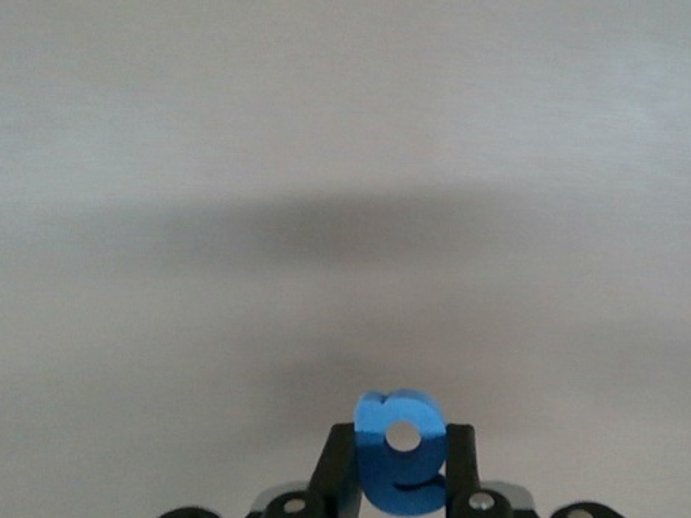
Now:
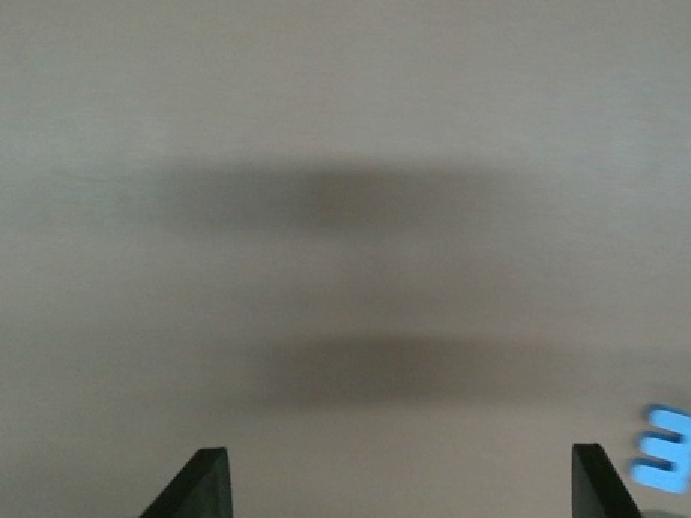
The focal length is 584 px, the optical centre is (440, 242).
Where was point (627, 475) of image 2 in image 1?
out of view
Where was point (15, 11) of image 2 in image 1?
out of view
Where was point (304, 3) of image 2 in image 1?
out of view
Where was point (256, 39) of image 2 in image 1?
out of view
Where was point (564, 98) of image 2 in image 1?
out of view
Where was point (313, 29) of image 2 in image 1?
out of view
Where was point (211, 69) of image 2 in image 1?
out of view
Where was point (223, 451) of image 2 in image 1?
on the gripper
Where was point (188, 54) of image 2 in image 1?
out of view
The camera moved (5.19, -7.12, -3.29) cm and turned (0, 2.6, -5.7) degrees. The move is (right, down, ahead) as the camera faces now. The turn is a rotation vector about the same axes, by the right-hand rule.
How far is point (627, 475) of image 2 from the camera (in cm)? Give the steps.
Same point in image 1: out of view, so can't triangulate
Estimated depth: about 26.7 cm
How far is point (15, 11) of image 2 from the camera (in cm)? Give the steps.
Same point in image 1: out of view, so can't triangulate
Estimated depth: about 25.9 cm
